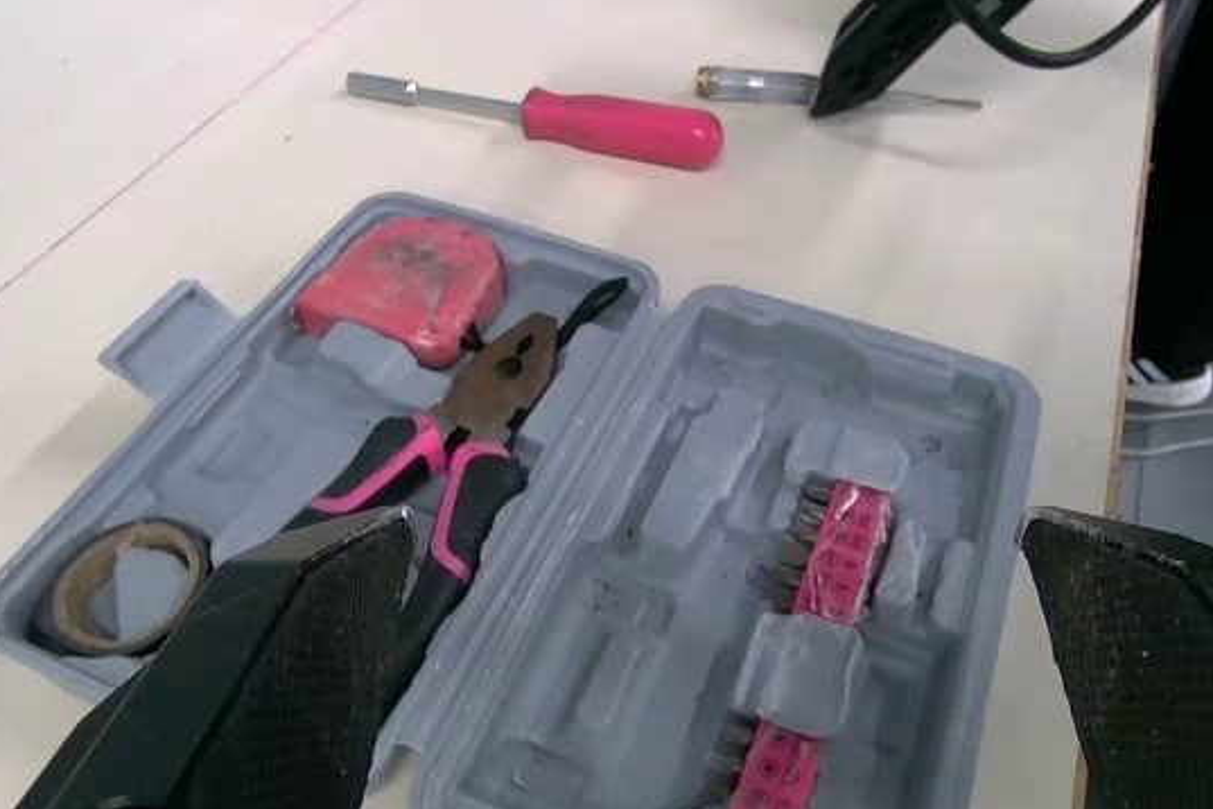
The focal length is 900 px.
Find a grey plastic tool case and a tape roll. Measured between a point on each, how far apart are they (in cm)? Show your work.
Grey plastic tool case: at (574, 694), depth ≈ 22.9 cm
Tape roll: at (73, 627), depth ≈ 23.3 cm
Difference across the image ≈ 13.3 cm
Depth difference = 23.3 − 22.9 = 0.4 cm
Distance = √(difference across the image² + depth difference²) = √(13.3² + 0.4²) = 13.3 cm
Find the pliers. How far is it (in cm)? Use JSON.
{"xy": [464, 435], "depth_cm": 27.5}
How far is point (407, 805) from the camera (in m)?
0.220
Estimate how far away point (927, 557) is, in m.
0.256
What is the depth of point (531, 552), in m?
0.244
